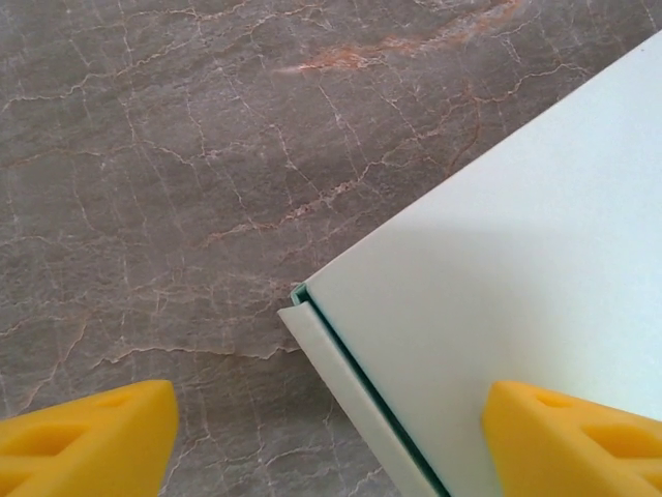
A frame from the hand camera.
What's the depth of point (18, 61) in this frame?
14.8 cm

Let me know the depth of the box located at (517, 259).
10.1 cm

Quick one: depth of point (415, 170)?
14.5 cm

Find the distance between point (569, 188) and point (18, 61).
18.8 cm

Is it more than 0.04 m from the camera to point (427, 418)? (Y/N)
Y

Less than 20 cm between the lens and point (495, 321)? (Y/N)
Y

